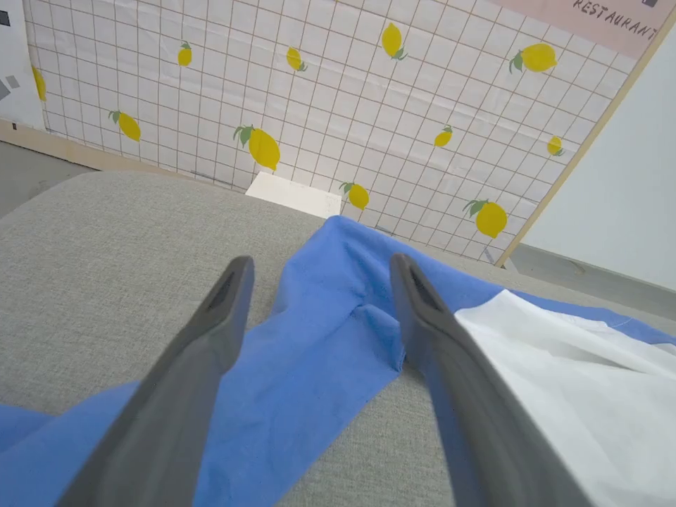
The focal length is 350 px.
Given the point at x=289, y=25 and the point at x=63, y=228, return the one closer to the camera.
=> the point at x=63, y=228
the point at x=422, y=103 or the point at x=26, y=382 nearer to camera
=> the point at x=26, y=382
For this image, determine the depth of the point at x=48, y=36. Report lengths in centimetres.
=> approximately 68.2 cm
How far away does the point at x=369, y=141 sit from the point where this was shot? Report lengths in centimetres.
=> approximately 79.9 cm
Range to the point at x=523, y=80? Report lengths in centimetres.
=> approximately 70.6 cm
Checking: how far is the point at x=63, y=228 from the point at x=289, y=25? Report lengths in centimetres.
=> approximately 61.2 cm
